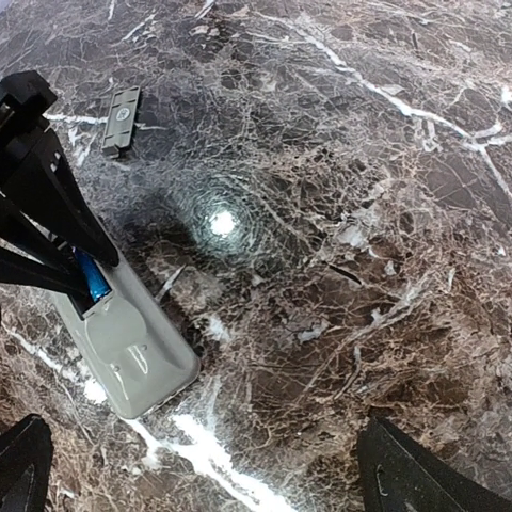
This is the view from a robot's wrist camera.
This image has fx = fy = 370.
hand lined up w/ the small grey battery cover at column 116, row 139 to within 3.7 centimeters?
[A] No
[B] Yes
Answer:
A
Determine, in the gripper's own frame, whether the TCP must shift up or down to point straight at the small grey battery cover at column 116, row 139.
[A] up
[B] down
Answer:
A
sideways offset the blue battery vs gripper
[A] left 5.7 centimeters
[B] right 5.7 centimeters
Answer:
A
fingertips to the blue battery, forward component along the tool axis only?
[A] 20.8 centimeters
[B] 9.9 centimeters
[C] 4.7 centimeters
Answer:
B
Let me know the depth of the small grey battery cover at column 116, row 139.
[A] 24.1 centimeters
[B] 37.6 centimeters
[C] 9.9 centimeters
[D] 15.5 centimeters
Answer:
A
